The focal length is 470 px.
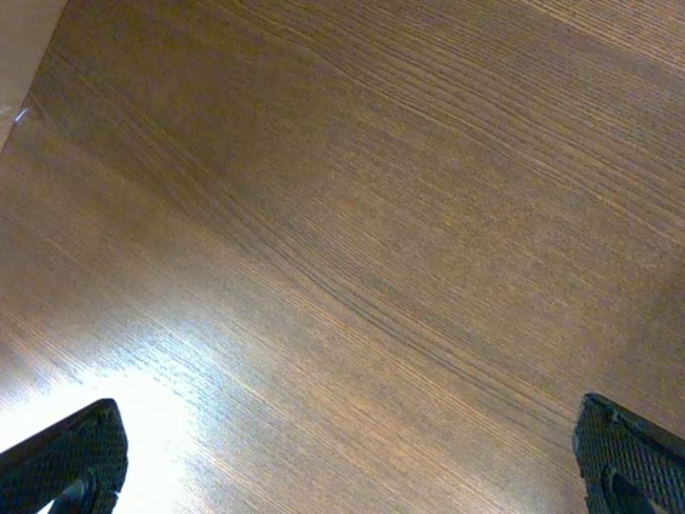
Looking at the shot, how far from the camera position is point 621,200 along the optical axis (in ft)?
1.071

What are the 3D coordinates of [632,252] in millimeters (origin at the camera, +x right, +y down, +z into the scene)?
(208, -4, 324)

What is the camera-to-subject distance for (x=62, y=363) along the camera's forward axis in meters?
0.462

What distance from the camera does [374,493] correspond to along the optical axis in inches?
14.69

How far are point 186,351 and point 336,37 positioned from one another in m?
0.305

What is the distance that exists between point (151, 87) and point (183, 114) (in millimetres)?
45

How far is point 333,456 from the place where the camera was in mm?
383

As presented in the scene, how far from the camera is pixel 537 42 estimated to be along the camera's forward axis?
1.130 ft

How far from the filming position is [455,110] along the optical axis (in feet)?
1.182

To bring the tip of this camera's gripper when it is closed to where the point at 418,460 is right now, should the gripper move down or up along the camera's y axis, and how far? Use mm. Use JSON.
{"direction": "down", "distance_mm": 127}

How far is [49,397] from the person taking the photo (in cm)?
46.6

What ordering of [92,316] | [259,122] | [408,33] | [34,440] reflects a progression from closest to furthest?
[34,440], [408,33], [259,122], [92,316]

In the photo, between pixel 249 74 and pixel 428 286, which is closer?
pixel 428 286

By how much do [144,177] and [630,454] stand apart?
445mm

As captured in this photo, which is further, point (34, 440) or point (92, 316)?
point (92, 316)

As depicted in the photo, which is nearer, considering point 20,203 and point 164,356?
point 164,356

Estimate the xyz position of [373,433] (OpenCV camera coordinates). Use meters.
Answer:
(0.025, 0.143, 0.374)

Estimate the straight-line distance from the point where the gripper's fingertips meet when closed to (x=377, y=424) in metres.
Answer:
0.297

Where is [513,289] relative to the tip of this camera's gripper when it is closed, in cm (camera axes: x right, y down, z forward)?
(12.7, -1.0, 25.1)

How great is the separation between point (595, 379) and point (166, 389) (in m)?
0.361

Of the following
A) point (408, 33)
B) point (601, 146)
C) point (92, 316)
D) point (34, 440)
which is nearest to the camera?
point (34, 440)

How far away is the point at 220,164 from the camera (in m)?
0.417

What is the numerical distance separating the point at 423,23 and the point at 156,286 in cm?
32.6

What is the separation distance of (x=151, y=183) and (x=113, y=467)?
15.16 inches

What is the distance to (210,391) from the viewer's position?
16.36 inches

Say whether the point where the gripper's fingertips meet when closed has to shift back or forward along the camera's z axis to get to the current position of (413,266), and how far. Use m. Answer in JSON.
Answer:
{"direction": "forward", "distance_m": 0.272}

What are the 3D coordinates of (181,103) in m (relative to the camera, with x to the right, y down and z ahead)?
(-0.148, -0.141, 0.429)
